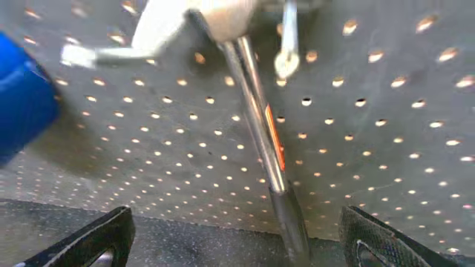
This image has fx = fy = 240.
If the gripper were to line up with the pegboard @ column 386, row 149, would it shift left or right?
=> It's right for the pegboard @ column 386, row 149.
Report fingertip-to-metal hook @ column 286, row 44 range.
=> 7.3 cm from the fingertips.
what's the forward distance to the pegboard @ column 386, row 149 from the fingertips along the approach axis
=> 5.3 cm ahead.
